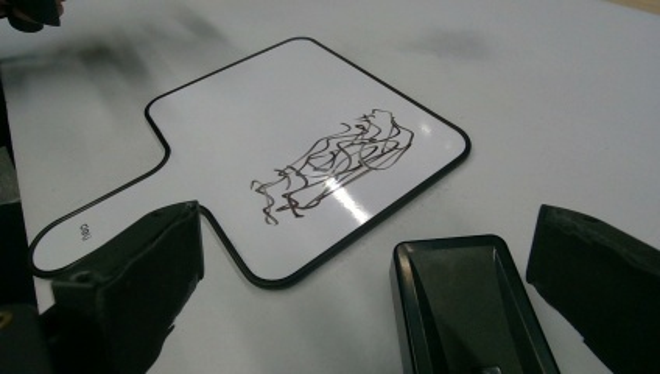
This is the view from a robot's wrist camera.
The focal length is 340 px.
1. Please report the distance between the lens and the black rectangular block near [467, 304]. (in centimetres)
13.1 cm
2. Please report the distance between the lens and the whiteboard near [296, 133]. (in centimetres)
23.7 cm
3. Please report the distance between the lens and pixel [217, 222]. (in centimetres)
19.5 cm
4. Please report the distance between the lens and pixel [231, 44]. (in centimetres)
33.3 cm
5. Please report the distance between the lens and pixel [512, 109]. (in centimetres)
23.7 cm
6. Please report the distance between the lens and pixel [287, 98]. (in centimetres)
26.3 cm
